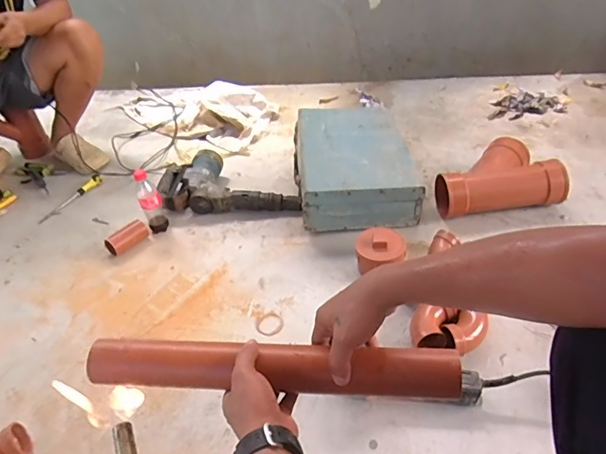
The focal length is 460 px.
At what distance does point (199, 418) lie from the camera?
826 millimetres

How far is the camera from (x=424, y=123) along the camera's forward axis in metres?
1.500

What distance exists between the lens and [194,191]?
1.240 m

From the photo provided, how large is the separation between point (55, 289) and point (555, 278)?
1.075m

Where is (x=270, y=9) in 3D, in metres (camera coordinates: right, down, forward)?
(-0.139, -0.927, 1.941)

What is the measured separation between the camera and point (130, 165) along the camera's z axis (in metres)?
1.538

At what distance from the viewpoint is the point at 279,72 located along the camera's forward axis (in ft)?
6.821

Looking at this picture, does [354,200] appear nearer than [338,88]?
Yes

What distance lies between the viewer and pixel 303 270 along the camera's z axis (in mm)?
1064

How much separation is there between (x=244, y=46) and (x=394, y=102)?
0.793 m

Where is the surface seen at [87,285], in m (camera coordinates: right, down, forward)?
(-0.518, 0.140, 1.095)

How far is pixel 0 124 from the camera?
152.4 centimetres

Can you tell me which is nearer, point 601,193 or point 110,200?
point 601,193

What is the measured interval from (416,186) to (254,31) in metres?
1.293

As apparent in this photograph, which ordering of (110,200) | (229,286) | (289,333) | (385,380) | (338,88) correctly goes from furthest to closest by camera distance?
(338,88) > (110,200) > (229,286) > (289,333) > (385,380)

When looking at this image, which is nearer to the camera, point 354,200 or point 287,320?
point 287,320

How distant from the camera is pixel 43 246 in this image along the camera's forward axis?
4.011 ft

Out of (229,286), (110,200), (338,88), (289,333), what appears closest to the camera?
(289,333)

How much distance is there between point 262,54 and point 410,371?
1826 mm

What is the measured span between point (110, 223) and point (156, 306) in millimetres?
380

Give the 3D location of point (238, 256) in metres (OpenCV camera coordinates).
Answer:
(-0.161, 0.074, 1.133)

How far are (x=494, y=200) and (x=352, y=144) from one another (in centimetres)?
39.3

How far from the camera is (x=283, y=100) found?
178.2 cm
